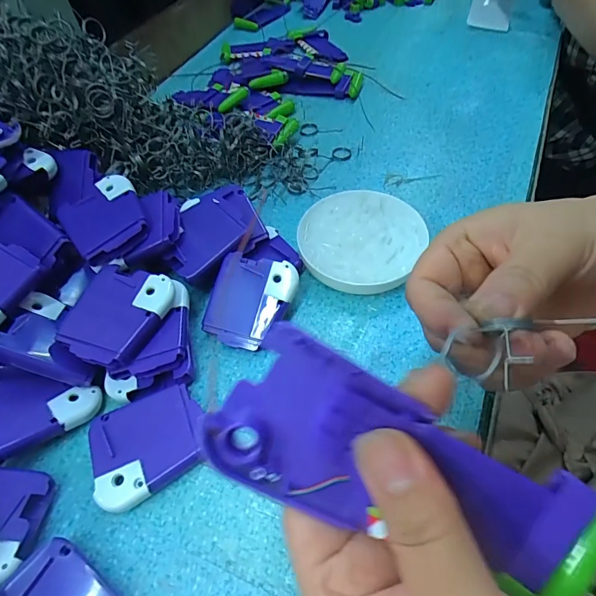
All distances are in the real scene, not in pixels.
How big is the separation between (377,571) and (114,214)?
0.246m

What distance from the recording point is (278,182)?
353mm

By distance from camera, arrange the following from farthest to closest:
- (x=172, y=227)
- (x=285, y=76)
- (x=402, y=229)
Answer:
1. (x=285, y=76)
2. (x=402, y=229)
3. (x=172, y=227)

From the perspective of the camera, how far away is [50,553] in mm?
188

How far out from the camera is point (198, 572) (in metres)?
0.195

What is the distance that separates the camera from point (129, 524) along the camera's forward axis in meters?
0.208

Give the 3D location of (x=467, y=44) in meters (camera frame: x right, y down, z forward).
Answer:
(0.203, -0.303, 0.484)

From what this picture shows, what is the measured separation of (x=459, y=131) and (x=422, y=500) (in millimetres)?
371

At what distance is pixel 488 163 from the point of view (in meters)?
0.358

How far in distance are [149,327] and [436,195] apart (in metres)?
0.249

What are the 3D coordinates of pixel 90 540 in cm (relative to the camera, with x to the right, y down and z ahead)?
(-10.5, 12.3, 20.5)

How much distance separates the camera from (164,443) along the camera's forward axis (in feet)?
0.716

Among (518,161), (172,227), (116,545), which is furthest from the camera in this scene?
(518,161)

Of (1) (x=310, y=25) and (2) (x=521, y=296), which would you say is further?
(1) (x=310, y=25)

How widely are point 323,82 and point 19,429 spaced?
0.416m

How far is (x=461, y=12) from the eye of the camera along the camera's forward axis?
542 mm

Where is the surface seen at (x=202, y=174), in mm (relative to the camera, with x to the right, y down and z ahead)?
(-81, -105, 344)

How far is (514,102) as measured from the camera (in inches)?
16.20

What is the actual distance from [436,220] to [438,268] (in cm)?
16.4

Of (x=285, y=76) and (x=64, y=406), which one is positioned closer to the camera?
(x=64, y=406)

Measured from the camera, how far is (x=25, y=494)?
0.667 feet

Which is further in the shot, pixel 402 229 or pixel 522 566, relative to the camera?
pixel 402 229

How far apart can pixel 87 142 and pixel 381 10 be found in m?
0.490
